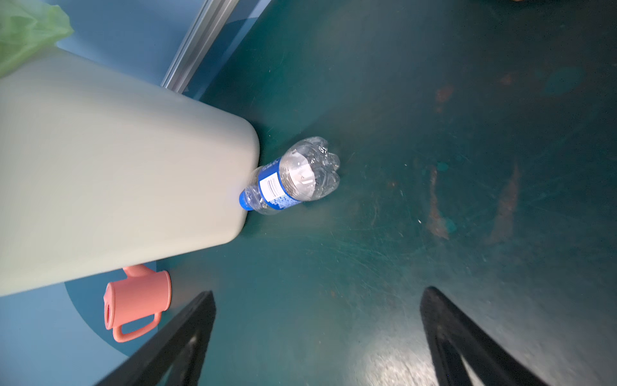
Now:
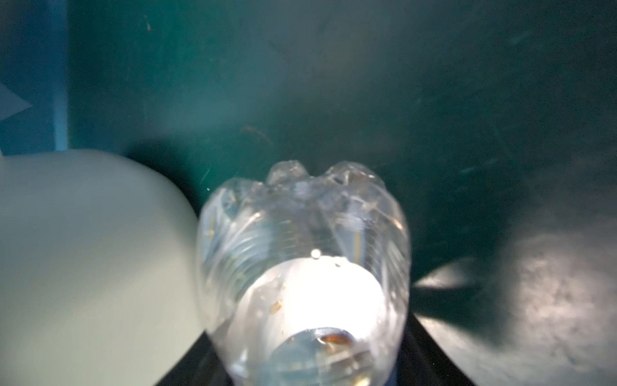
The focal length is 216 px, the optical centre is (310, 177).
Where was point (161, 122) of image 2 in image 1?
[259, 106]
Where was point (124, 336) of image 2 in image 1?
[228, 166]
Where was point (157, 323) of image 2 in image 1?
[236, 172]
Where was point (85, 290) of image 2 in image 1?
[227, 141]
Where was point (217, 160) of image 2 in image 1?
[278, 122]
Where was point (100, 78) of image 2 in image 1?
[234, 85]
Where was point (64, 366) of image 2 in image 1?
[215, 159]
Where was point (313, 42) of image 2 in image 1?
[322, 86]
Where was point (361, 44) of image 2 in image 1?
[333, 89]
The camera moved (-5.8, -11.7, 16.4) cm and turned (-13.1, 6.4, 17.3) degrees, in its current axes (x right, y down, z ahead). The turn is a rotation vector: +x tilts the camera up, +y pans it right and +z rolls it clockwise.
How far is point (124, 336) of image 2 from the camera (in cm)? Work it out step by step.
Same point in image 1: (228, 166)
Lens distortion: small, but non-square pixels can throw off triangulation
Estimated depth ≈ 11.1 cm
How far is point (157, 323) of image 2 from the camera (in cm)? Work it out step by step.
Same point in image 1: (236, 172)
Lens distortion: small, but non-square pixels can throw off triangulation
Estimated depth ≈ 12.5 cm
